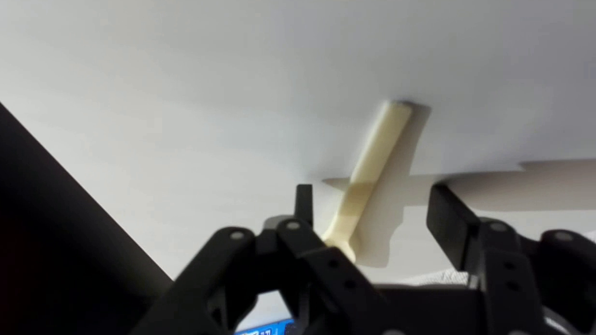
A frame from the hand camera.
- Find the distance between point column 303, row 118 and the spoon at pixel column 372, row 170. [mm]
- 38 mm.
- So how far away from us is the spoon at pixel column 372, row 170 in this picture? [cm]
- 15.0 cm.
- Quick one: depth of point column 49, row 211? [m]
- 0.721 m.
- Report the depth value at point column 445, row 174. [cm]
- 15.4 cm.
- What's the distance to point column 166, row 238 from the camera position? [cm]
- 22.8 cm.
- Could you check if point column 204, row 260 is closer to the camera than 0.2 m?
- Yep.
